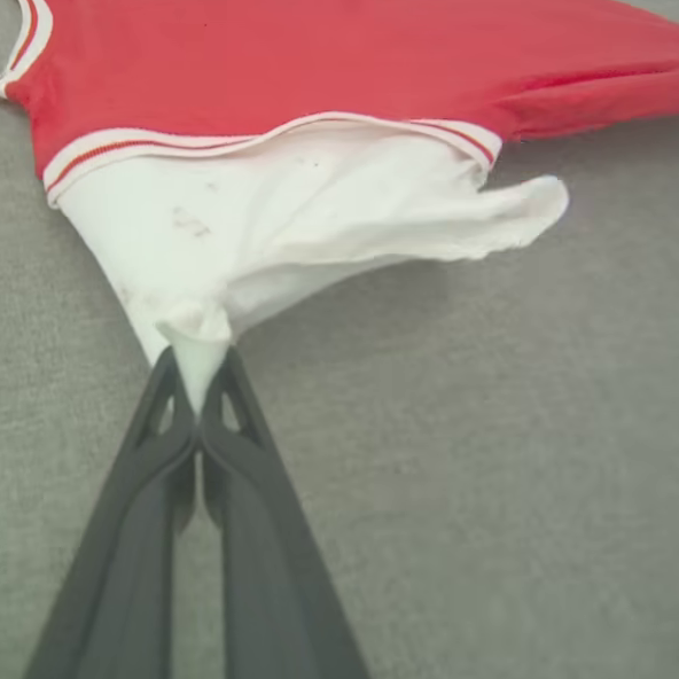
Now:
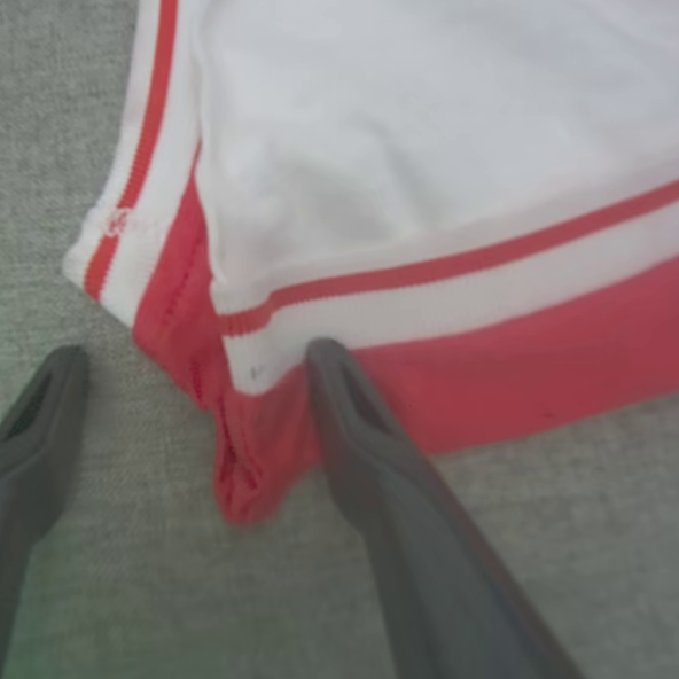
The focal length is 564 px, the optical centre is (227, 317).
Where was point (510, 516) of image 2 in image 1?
[369, 473]
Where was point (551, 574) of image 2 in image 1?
[397, 502]
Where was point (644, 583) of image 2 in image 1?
[450, 502]
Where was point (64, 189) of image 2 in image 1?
[90, 320]
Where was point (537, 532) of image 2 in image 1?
[385, 480]
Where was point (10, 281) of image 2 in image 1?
[63, 372]
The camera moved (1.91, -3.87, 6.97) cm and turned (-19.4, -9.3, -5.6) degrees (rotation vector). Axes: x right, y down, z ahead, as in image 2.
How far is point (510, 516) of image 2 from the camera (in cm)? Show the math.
Same point in image 1: (369, 473)
Lens distortion: small
With the camera's turn undone = (369, 473) rotated by (19.4, 9.3, 5.6) degrees = (457, 299)
Shift in y = 299 - 516 = -217 px
Pixels from centre = 299 - 317 = -18 px
Depth = (focal length * move down - pixels from centre * move ahead) / shift = (564 * (-3.87) - (-18) * 6.97) / (-217) = (-2182.68 - (-125.46)) / (-217) = -2057.22 / (-217) = 9.5 cm
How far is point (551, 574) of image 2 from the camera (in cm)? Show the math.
Same point in image 1: (397, 502)
Lens distortion: small
With the camera's turn undone = (397, 502) rotated by (19.4, 9.3, 5.6) degrees = (480, 330)
Shift in y = 330 - 574 = -244 px
Pixels from centre = 330 - 317 = 13 px
Depth = (focal length * move down - pixels from centre * move ahead) / shift = (564 * (-3.87) - 13 * 6.97) / (-244) = (-2182.68 - 90.61) / (-244) = -2273.29 / (-244) = 9.3 cm
